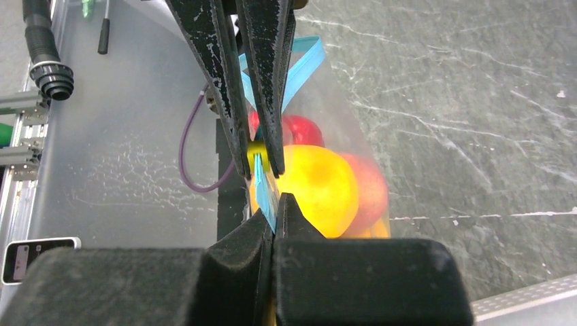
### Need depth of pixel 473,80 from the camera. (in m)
Its depth is about 0.479 m.

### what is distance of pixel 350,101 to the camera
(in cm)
The camera is 50.7 cm from pixel 350,101.

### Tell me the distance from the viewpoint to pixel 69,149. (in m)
0.589 m or so.

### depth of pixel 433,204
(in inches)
About 17.6 in.

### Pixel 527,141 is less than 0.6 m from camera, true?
Yes.

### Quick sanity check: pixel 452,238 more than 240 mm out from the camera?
Yes.

